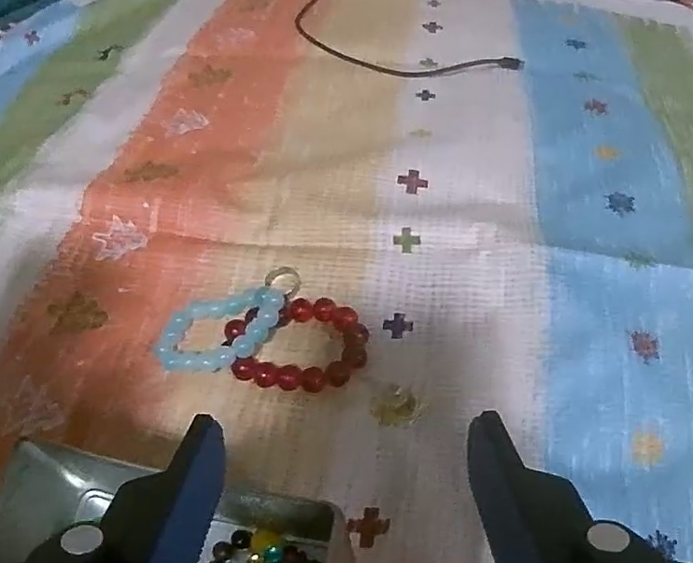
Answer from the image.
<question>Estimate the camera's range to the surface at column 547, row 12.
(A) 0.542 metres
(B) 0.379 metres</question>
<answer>(A) 0.542 metres</answer>
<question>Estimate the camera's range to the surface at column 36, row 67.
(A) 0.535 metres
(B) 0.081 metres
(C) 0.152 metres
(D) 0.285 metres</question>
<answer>(A) 0.535 metres</answer>
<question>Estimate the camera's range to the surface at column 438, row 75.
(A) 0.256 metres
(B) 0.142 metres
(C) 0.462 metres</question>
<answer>(C) 0.462 metres</answer>
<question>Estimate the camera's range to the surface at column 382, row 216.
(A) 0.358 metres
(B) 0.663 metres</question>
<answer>(A) 0.358 metres</answer>
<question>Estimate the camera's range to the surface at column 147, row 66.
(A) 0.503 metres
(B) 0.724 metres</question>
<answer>(A) 0.503 metres</answer>
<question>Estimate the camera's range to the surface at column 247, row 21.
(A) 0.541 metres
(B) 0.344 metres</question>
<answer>(A) 0.541 metres</answer>
